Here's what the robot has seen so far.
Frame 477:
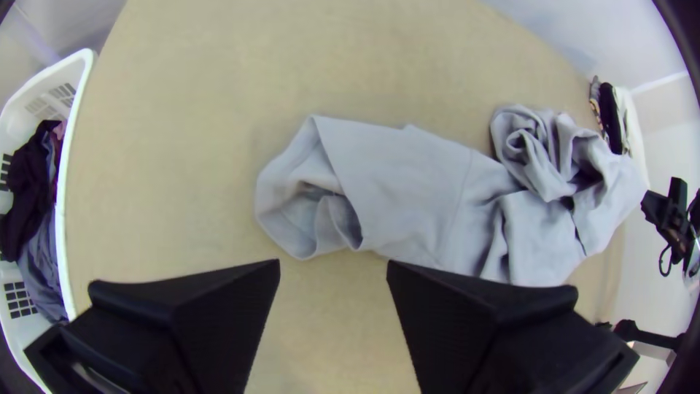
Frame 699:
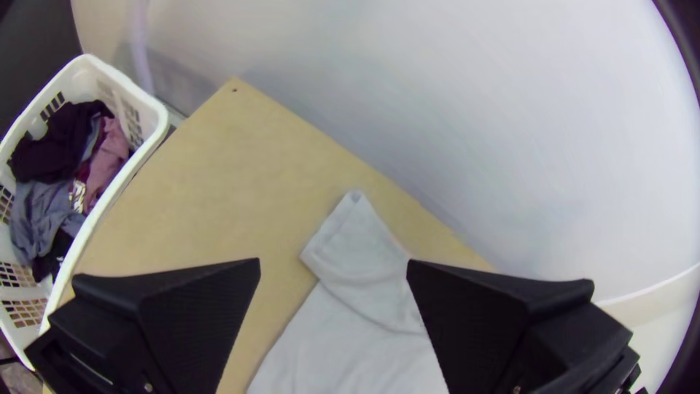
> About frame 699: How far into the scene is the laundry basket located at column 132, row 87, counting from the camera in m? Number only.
0.32
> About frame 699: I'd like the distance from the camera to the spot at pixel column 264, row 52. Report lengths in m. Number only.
0.42
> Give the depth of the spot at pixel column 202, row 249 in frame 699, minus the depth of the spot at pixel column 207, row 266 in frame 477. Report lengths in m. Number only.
0.12
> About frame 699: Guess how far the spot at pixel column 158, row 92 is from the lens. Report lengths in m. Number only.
0.65
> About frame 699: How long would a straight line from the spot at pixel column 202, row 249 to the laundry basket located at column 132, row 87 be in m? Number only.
0.34
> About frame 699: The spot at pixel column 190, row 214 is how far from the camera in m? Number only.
0.30
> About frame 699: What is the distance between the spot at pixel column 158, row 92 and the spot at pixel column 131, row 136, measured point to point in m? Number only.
0.32
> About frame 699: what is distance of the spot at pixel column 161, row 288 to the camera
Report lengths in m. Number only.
0.05
